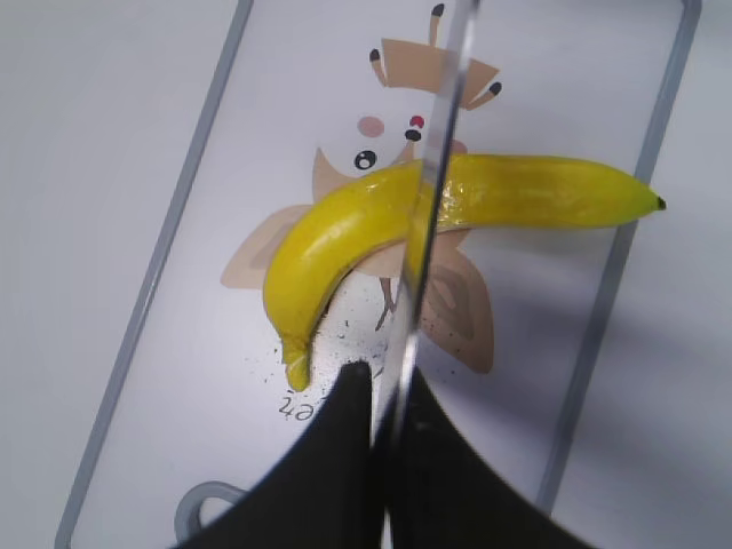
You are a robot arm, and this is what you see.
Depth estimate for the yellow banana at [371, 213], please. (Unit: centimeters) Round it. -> 25 cm
